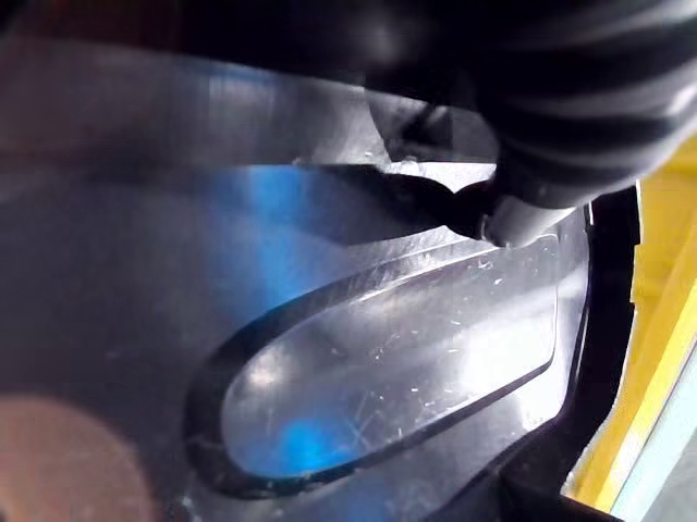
distant one of point (481, 475), point (19, 360) - point (481, 475)
distant one of point (327, 119), point (469, 436) - point (469, 436)
distant one of point (352, 493), point (269, 395) - point (352, 493)
point-to-point distance point (45, 445)–point (481, 475) - 0.170 m
point (45, 445) distance from lens - 0.069 m
